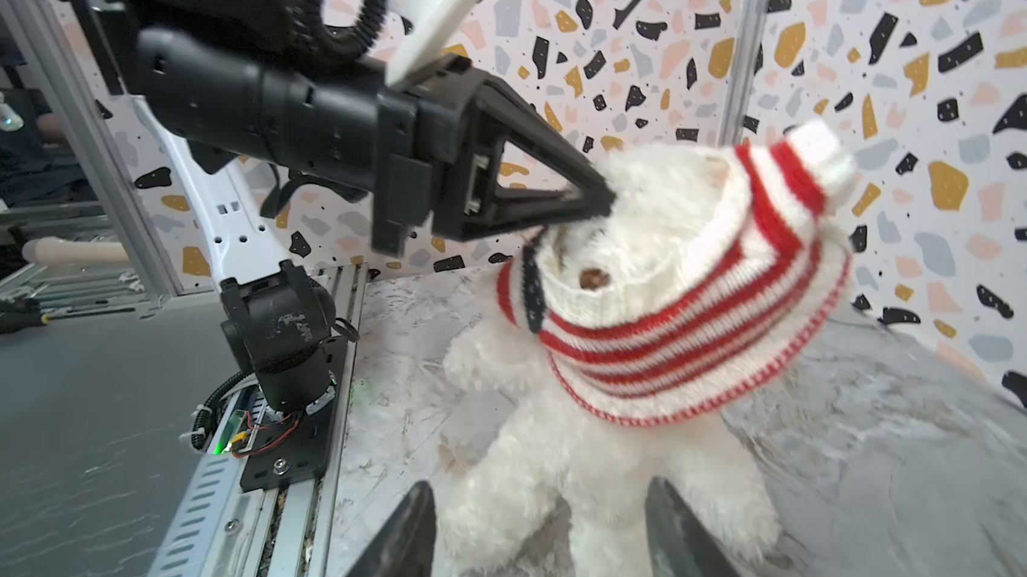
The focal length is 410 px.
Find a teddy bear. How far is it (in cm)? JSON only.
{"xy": [653, 308], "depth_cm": 15.5}
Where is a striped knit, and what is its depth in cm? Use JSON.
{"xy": [661, 345], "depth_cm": 15.9}
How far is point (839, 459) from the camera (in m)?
0.39
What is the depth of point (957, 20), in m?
0.49
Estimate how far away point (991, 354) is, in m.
0.49
